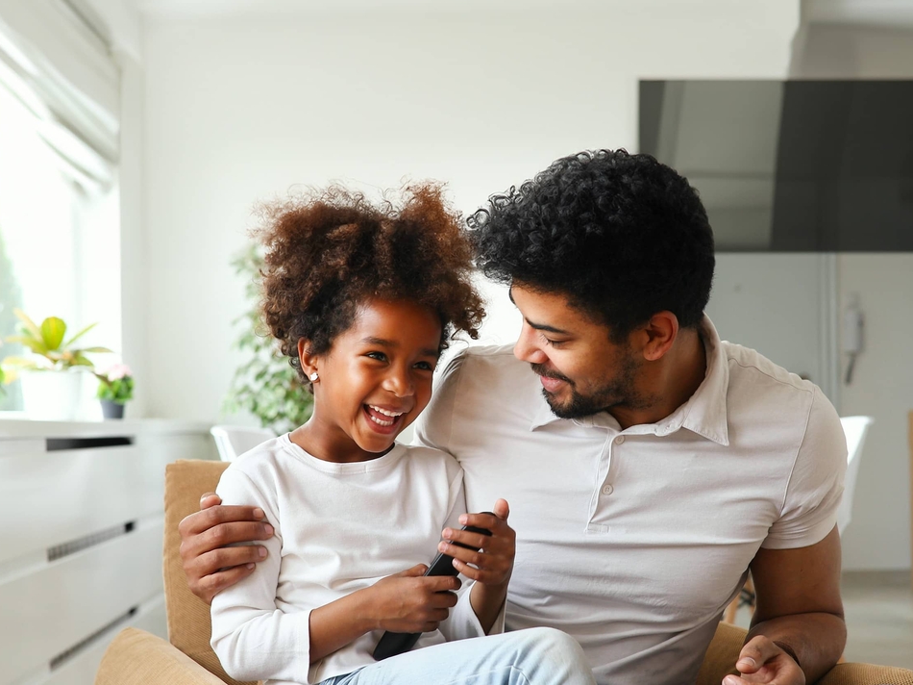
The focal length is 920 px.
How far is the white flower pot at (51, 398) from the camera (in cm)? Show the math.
Endpoints: (22, 395), (80, 395)
Physical size ≈ 19.6 cm
Apparent size = 80 - 22 = 58 px
Distance from the camera = focal length · physical size / apparent size = 920 · 19.6 / 58 = 310.9 cm
